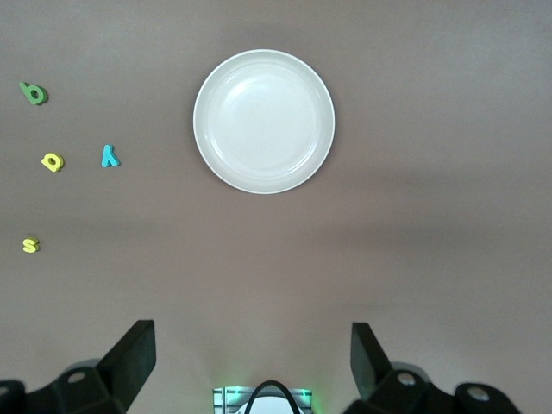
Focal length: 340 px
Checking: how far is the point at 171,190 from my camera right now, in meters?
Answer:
It's 0.524 m away.
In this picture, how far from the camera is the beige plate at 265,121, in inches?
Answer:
19.1 in, roughly.
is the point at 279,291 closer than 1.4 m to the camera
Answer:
Yes
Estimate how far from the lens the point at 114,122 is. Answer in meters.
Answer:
Looks like 0.489 m.
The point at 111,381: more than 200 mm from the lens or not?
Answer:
No
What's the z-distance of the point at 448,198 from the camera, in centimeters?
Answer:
Roughly 52.9 cm from the viewpoint.
